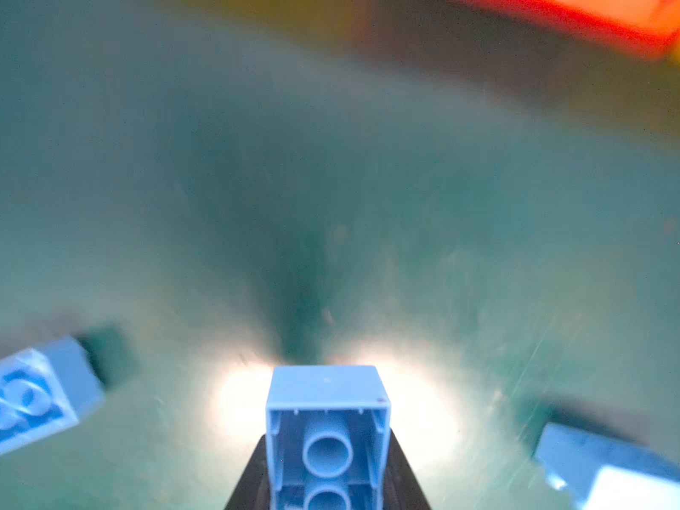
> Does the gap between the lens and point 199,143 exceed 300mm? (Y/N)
N
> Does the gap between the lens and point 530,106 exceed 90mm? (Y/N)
Y
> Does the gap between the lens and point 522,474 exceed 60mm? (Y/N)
Y
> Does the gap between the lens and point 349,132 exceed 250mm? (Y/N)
N
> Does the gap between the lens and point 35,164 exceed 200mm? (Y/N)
N
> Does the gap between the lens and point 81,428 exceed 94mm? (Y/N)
Y
